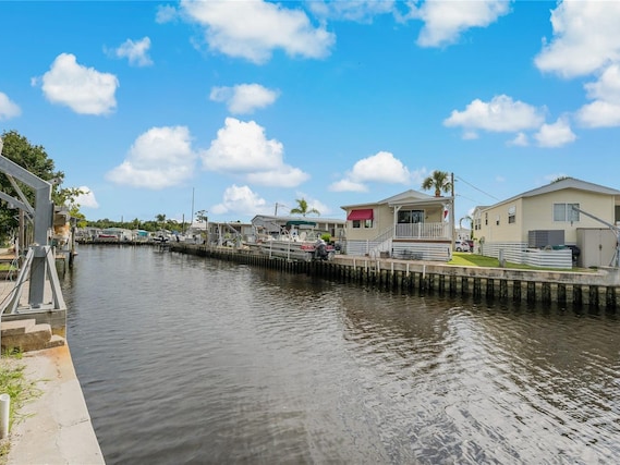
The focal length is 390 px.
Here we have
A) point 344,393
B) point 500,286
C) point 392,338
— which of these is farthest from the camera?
point 500,286

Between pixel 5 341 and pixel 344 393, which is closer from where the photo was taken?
pixel 5 341

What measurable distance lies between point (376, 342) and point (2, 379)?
332 inches

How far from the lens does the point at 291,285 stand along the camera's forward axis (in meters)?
24.0

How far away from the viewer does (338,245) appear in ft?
114

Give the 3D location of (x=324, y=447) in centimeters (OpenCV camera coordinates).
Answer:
(20, 300, 544)

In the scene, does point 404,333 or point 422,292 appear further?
point 422,292

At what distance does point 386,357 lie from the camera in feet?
31.3

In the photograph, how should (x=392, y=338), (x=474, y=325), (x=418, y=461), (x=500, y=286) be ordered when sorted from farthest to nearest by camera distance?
(x=500, y=286), (x=474, y=325), (x=392, y=338), (x=418, y=461)

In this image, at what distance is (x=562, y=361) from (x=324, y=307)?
8808 mm

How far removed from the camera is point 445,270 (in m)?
20.6

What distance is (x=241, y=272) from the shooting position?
32570 mm

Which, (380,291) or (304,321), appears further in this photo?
(380,291)

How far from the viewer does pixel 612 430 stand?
20.3 ft

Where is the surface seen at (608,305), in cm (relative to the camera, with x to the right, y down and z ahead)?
(1251, 307, 1640)

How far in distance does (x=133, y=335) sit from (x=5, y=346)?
500 centimetres

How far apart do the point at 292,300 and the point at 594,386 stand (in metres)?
12.4

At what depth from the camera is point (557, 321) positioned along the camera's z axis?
46.4 ft

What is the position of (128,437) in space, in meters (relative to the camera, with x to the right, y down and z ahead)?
(-2.55, 2.87, 5.42)

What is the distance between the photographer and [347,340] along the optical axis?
11111mm

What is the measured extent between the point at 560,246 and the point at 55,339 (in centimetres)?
2296

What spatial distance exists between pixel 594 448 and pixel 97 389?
26.6 feet

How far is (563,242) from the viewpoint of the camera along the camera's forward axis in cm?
2160
